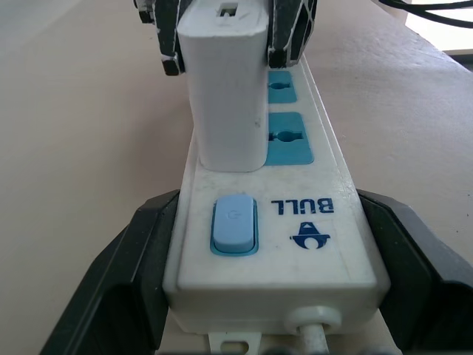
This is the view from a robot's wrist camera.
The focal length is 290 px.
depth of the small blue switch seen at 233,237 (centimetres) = 7.7
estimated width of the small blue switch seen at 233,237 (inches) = 0.4
